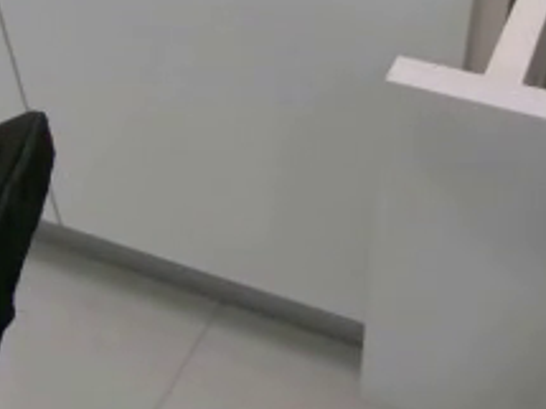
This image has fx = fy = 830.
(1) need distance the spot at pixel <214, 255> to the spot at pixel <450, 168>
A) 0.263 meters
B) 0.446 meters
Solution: B) 0.446 meters
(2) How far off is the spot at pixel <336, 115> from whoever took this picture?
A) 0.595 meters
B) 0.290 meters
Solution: A) 0.595 meters
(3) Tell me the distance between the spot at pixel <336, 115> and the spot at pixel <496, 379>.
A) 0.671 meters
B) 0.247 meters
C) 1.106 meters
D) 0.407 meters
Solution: B) 0.247 meters
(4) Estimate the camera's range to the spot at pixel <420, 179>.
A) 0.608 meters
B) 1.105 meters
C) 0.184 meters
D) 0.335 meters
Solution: D) 0.335 meters
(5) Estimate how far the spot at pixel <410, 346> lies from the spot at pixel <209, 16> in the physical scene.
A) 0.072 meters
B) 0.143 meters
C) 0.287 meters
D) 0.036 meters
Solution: C) 0.287 meters
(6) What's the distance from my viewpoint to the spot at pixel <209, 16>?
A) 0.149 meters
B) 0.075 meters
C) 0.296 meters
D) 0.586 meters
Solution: D) 0.586 meters
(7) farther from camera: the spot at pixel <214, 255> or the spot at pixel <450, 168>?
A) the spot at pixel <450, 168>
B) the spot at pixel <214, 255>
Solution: B) the spot at pixel <214, 255>
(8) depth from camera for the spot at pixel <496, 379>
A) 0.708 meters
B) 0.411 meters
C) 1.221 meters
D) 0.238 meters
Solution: B) 0.411 meters
